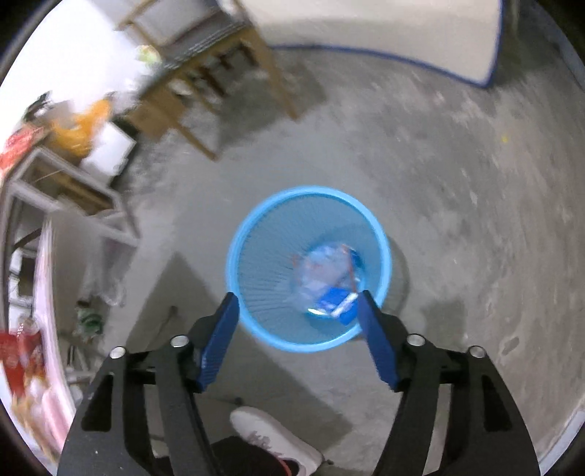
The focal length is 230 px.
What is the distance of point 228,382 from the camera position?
19.66 inches

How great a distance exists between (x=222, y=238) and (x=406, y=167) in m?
0.545

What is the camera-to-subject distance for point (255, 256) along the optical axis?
0.359 meters

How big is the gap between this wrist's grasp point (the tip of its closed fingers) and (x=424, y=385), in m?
0.088

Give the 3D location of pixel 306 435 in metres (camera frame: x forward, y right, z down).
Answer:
(0.401, 0.020, 0.472)

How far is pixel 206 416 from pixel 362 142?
3.030ft

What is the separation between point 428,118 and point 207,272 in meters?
0.819

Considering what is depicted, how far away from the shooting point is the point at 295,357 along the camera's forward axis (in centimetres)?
47.3

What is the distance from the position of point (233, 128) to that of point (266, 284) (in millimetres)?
691

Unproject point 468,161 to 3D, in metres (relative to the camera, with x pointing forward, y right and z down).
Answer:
(0.462, 0.467, -0.220)

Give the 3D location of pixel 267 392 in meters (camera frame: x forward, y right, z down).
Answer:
(0.465, -0.077, 0.372)

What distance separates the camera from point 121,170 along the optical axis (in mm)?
1119

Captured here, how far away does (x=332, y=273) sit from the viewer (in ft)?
1.410

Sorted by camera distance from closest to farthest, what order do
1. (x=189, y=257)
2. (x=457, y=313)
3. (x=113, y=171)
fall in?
(x=457, y=313) → (x=189, y=257) → (x=113, y=171)

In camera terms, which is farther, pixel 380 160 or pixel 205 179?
pixel 205 179

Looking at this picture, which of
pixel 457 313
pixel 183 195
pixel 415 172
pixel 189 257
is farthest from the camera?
pixel 183 195

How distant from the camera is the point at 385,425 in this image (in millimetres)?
357

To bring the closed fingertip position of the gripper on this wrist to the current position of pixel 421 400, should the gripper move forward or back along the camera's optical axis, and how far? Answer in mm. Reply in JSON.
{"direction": "back", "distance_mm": 85}

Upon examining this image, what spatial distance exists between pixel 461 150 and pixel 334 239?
46.5 centimetres

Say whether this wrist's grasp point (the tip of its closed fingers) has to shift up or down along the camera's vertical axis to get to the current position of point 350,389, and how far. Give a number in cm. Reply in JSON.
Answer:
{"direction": "down", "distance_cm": 29.0}

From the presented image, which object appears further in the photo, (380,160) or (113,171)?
(113,171)

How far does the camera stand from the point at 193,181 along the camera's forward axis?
30.02 inches

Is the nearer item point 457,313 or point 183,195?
point 457,313

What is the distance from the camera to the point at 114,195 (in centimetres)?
94.5

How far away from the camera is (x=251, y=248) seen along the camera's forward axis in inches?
13.89

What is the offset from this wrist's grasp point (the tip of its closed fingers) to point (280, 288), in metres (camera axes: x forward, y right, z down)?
(0.270, -0.033, 0.047)

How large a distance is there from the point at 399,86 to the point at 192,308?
39.82 inches
